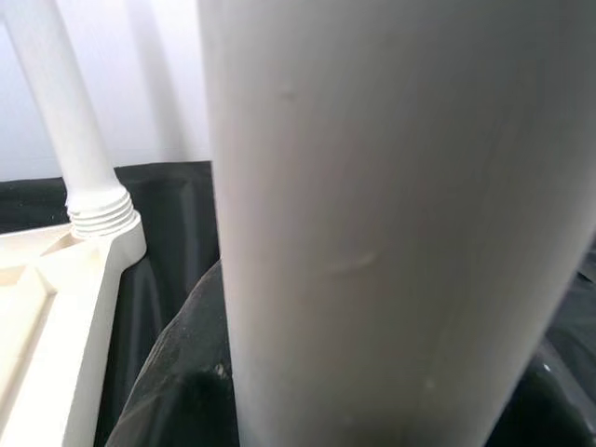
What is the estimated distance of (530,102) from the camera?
41 mm

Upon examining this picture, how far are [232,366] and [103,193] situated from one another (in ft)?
1.109

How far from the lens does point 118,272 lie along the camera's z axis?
14.23 inches

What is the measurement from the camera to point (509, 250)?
0.161 ft

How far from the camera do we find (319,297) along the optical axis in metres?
0.053

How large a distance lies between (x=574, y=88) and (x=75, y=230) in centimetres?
39.1

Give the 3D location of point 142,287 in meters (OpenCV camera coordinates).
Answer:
(-0.151, 0.066, 0.367)

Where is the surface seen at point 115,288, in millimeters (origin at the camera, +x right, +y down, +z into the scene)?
(-166, 62, 341)

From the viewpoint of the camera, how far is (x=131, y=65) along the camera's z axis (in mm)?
501

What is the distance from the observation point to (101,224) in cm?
35.3

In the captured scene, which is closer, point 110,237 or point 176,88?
point 110,237

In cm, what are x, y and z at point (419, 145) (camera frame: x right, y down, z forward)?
(1.4, -0.8, 4.3)

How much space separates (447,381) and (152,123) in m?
0.557

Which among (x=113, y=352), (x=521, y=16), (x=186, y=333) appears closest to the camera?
(x=521, y=16)

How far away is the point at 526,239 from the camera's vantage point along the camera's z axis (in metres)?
0.049

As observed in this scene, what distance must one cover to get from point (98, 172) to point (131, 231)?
0.065 metres

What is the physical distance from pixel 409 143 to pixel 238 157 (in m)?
0.022

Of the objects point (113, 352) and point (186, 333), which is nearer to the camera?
point (186, 333)

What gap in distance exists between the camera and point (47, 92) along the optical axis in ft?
1.006

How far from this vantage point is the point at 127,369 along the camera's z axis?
28.3cm

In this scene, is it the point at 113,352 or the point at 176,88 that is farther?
the point at 176,88

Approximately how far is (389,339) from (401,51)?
0.038 meters

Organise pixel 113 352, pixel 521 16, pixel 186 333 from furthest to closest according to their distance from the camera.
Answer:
pixel 113 352
pixel 186 333
pixel 521 16
